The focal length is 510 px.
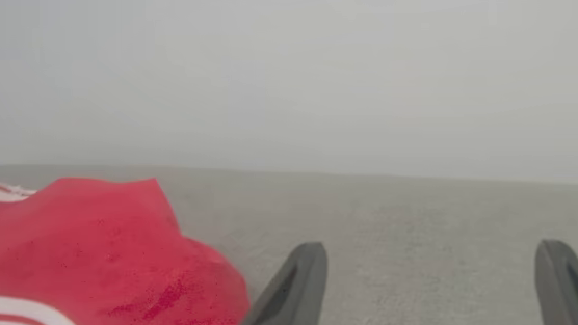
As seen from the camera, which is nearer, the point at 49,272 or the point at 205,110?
the point at 49,272

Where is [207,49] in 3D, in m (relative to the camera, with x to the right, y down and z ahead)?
(-0.092, -0.134, 0.650)

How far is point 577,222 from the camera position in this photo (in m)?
0.338

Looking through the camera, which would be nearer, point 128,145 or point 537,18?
point 537,18

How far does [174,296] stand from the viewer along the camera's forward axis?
271 millimetres

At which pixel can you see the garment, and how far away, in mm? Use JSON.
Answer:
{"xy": [57, 313], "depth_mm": 271}

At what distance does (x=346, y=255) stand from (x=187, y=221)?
147 millimetres

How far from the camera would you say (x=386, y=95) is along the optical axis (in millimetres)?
591

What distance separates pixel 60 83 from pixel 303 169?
33.8 centimetres

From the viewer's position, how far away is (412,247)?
0.346 metres

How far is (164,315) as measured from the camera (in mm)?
266

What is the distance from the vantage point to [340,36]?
0.577 metres

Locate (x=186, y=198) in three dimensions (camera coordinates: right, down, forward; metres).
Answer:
(-0.084, 0.032, 0.476)

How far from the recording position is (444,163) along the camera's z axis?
0.605 m

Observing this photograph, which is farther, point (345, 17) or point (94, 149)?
point (94, 149)

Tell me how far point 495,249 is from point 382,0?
0.317m

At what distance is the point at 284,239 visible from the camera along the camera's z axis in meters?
0.385

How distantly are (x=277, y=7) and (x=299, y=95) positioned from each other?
4.10 inches
